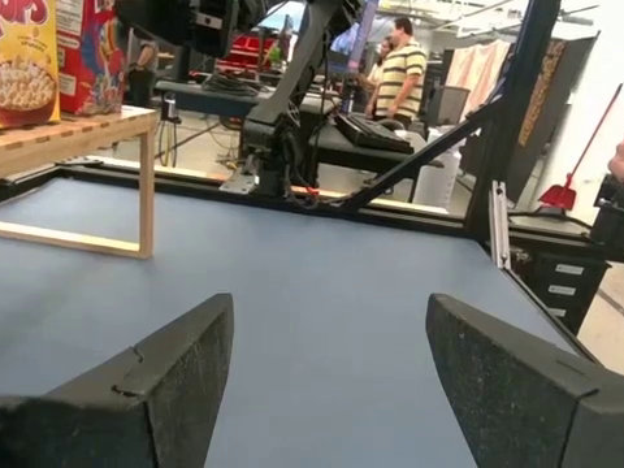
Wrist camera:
Input: Which is farther out, point 274,278 or point 505,27? Use a full sentence.
Output: In terms of distance to the camera, between point 274,278 and point 505,27 the larger belongs to point 505,27.
Input: How much distance lies between point 308,438 and point 274,278, point to point? Tell me briefly.
Output: The straight-line distance between point 308,438 and point 274,278 is 230 millimeters.
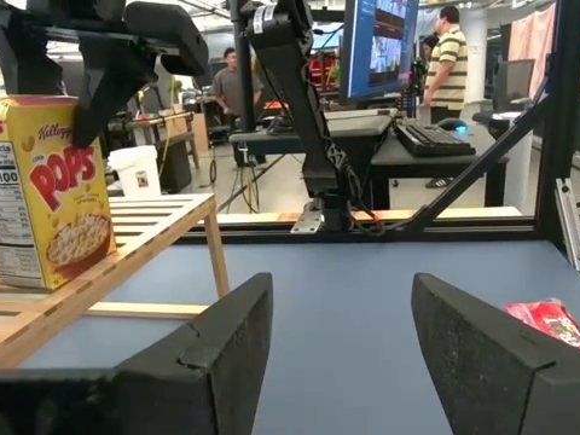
Input: Which is farther out, point 290,21 or point 120,164? Use a full sentence.
Output: In terms of distance to the camera, between point 290,21 and point 120,164 the larger belongs to point 120,164.
Input: How much distance lies between point 375,241 and point 120,164, point to point? Tell me briefly.
Output: The straight-line distance between point 375,241 and point 120,164 is 3861 millimeters.
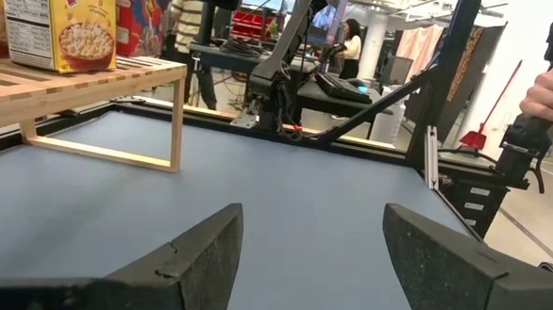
Input: Which is farther out, point 358,256 or point 340,306? Use a full sentence.
Output: In terms of distance to the camera, between point 358,256 and point 340,306 the larger belongs to point 358,256.
Input: How much distance lies between point 358,256 and point 92,32, point to point? Tell me briefly.
Output: The straight-line distance between point 358,256 and point 92,32 is 360 millimeters.
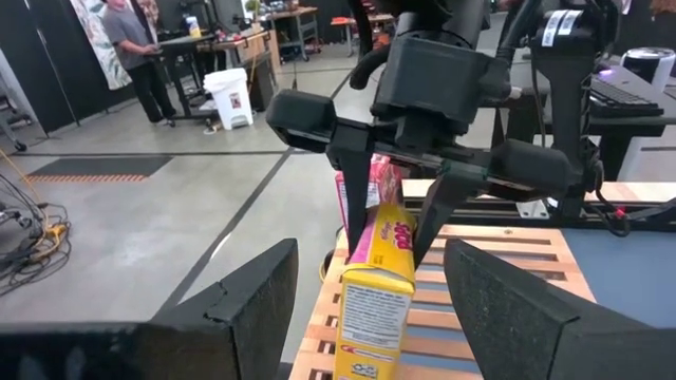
Input: Which is farther out, point 177,191 or point 243,341? Use a full sentence.
Output: In terms of distance to the camera, between point 177,191 and point 243,341 the larger belongs to point 177,191.
Input: How much distance lies between point 471,271 and point 542,295, point to point? Tell me briefly.
Output: The straight-line distance between point 471,271 and point 542,295 is 20 millimeters.
